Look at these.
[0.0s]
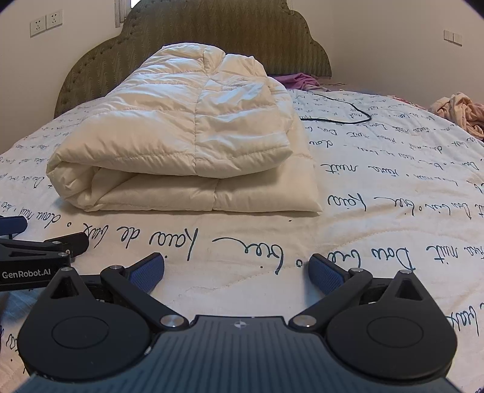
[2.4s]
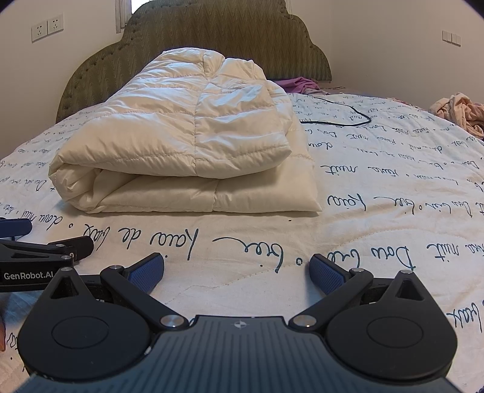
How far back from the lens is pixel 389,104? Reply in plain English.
18.7 inches.

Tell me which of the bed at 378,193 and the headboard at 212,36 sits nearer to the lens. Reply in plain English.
That's the bed.

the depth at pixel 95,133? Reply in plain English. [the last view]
About 6.4 inches from the camera.

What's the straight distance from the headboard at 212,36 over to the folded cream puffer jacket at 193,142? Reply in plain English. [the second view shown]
~46.9 inches

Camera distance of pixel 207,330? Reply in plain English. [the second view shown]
Depth: 2.2 inches.

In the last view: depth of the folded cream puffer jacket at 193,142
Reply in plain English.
It's roughly 7.2 inches from the lens.

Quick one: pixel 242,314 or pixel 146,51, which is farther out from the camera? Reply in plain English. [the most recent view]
Pixel 146,51 is more distant.

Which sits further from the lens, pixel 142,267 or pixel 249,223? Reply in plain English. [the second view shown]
The farther one is pixel 249,223.

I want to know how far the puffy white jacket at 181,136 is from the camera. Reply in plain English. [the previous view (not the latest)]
Roughly 6.8 inches.

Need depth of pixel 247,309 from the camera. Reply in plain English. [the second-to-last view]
4.7 inches.

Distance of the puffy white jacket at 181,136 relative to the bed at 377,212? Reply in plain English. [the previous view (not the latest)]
7.2 inches

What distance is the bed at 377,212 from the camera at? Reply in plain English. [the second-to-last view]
I'd say 7.0 inches.

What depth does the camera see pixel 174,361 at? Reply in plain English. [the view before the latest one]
It's about 1.6 inches away.

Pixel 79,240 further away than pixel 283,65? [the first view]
No.

